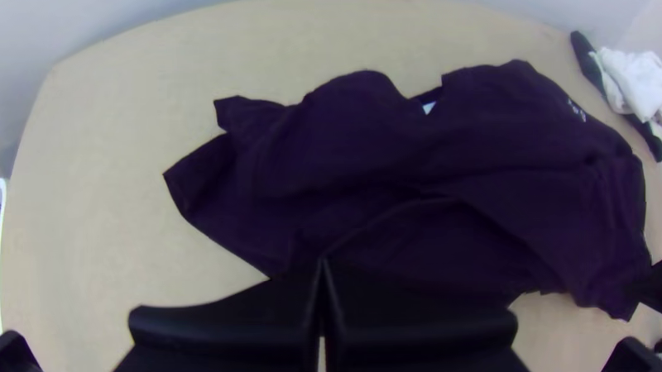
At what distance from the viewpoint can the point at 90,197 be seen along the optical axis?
0.679 feet

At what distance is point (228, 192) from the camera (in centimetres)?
20.5

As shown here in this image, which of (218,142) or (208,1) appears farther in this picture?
(208,1)

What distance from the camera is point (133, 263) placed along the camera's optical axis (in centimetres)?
19.0

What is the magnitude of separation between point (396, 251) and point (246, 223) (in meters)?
0.11

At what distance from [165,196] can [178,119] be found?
0.08 metres

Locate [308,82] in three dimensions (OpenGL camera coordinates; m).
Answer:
(-0.022, 0.102, -0.266)

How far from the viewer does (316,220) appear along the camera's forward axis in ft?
0.62

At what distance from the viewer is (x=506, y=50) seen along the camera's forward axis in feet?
1.06

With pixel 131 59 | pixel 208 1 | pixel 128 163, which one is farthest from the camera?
pixel 208 1

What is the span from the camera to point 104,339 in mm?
161

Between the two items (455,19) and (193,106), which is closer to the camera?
(193,106)

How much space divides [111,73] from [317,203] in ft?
1.07

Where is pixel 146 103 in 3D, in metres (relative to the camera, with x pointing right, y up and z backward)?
(-0.195, 0.089, -0.249)

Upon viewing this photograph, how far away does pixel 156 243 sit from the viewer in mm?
199

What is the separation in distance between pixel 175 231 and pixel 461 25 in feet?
1.42

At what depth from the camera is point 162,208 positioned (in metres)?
0.21

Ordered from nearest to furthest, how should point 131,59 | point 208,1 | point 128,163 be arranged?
point 128,163 → point 131,59 → point 208,1

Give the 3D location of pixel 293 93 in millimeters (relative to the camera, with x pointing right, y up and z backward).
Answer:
(-35, 88, -259)

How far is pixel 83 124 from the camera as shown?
23.8cm

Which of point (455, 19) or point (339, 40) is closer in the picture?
point (339, 40)

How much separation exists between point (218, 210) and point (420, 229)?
0.15 metres

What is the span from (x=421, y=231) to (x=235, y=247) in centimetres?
13.3
